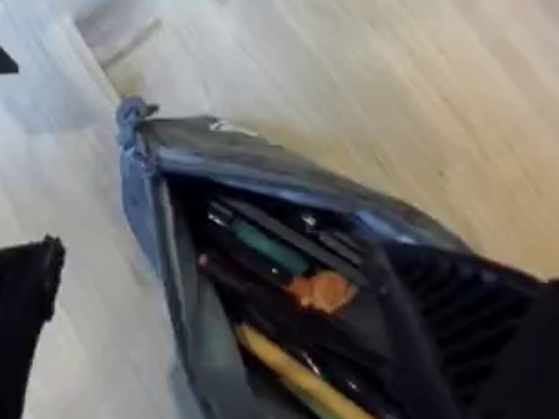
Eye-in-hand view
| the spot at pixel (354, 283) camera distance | 12 in |
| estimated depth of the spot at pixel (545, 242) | 14 in |
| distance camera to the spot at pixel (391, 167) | 14 in |
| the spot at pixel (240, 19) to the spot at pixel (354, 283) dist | 7 in |
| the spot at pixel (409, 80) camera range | 15 in |
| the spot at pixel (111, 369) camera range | 14 in |
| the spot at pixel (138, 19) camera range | 16 in |
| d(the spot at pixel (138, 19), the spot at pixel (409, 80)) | 6 in |
